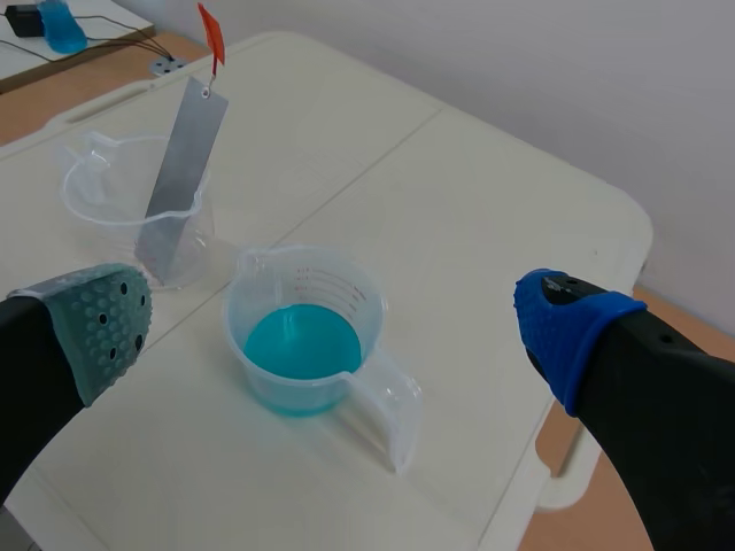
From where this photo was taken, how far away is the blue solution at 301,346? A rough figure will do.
Approximately 32 centimetres

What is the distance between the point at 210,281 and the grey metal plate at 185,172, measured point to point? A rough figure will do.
Approximately 9 centimetres

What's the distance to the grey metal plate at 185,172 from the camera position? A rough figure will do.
Approximately 32 centimetres

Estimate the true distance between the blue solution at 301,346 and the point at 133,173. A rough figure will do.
Approximately 18 centimetres

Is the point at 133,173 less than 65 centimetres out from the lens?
Yes

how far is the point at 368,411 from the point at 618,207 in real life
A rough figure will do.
Approximately 35 centimetres

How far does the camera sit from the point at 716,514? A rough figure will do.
Approximately 6 centimetres

